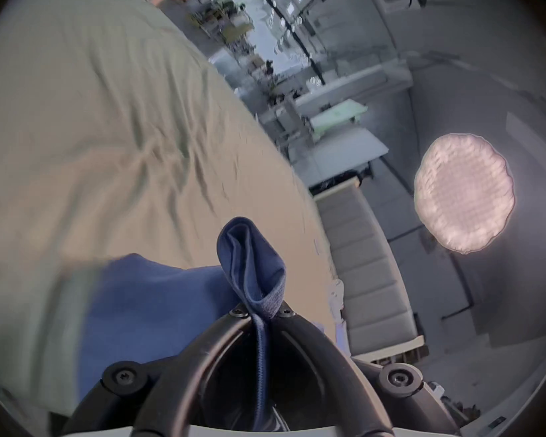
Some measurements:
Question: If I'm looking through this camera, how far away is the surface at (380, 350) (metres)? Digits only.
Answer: 0.701

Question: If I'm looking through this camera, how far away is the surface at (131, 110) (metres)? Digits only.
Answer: 0.195

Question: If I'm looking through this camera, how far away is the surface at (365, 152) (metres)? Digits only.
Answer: 2.844

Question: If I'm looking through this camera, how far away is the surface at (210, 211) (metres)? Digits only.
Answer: 0.293

